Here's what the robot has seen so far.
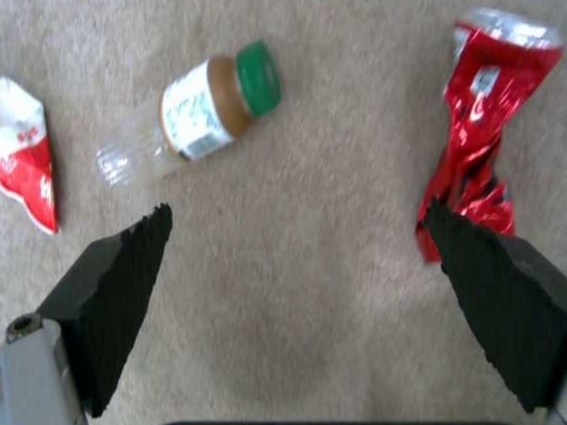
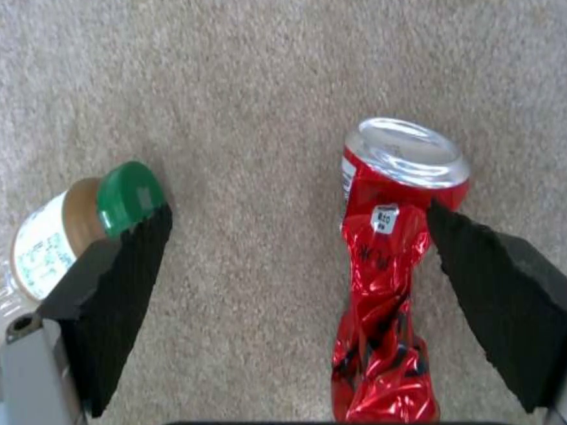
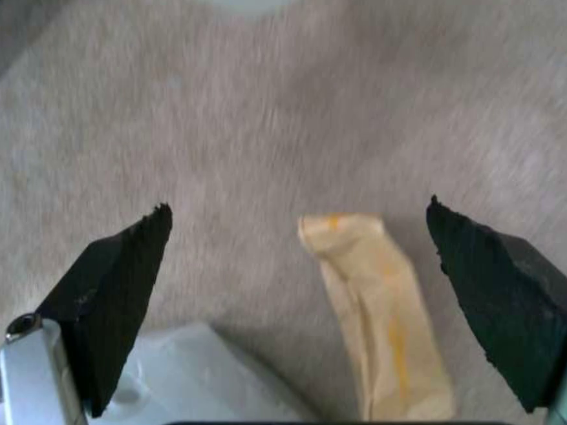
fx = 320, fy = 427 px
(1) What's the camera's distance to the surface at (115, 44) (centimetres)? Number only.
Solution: 47.7
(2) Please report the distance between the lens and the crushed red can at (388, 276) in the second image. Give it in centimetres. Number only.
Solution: 14.9
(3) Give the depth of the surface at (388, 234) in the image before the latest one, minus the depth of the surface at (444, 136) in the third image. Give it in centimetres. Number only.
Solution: -16.6
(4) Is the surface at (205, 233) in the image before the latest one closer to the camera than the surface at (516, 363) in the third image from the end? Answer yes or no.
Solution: No
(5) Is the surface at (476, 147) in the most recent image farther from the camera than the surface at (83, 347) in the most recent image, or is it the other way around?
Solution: surface at (476, 147) in the most recent image
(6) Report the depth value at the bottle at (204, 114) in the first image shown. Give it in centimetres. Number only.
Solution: 23.5
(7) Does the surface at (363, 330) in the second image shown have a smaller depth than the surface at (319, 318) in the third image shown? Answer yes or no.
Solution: Yes
